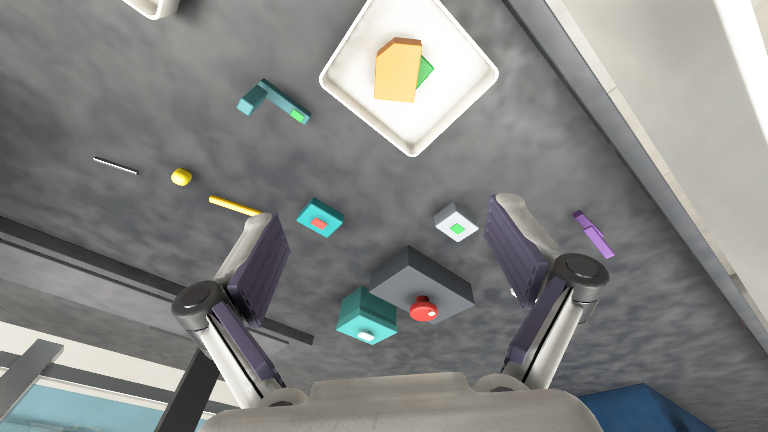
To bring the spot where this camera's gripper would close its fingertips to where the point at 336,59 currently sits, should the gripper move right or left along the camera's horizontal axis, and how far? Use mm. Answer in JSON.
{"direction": "left", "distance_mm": 48}

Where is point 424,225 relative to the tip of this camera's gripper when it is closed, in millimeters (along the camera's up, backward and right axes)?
(-11, -300, 62)

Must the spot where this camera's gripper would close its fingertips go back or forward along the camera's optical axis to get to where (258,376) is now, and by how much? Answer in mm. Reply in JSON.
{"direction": "back", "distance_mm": 64}

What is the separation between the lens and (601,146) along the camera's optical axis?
33.8 centimetres

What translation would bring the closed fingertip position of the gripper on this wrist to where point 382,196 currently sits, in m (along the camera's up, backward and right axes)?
(0.031, -0.266, -0.002)

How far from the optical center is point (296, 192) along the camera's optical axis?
405 millimetres

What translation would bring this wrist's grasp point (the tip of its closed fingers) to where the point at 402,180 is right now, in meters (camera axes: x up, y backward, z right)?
(0.051, -0.247, 0.025)

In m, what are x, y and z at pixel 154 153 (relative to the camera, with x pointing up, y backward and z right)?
(0.082, -0.372, -0.299)

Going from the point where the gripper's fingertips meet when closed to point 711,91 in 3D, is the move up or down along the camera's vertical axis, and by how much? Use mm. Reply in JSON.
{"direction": "up", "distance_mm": 51}

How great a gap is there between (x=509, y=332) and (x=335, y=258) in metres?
0.441

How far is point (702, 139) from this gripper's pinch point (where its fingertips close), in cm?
16.6

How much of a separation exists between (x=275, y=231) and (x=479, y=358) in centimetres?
78.1

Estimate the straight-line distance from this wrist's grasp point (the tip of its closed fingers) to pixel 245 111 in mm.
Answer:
210

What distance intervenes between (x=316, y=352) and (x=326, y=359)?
49 millimetres

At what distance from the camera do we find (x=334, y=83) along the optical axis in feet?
0.972

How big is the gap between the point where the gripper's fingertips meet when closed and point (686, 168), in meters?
0.224

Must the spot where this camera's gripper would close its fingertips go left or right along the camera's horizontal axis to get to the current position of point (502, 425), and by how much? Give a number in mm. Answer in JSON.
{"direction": "right", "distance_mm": 19}

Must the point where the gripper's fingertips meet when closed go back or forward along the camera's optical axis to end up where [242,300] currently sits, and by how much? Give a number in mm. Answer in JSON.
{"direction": "back", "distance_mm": 38}

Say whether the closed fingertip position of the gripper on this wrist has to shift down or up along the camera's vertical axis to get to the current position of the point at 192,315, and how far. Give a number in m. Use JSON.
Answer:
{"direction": "down", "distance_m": 0.026}

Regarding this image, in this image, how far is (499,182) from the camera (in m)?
0.378
